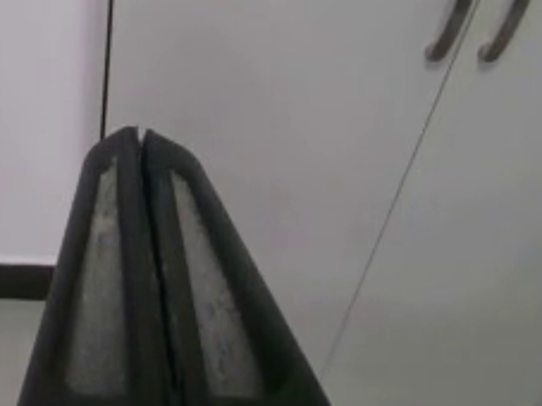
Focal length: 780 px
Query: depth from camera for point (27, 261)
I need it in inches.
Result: 42.8 inches.
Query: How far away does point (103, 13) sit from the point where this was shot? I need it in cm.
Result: 50.8 centimetres.
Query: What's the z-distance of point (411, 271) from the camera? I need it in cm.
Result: 77.2 centimetres.
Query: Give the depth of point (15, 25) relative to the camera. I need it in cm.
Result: 82.7 centimetres.
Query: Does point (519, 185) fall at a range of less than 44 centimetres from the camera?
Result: No.
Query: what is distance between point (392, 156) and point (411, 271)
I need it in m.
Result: 0.148 metres.
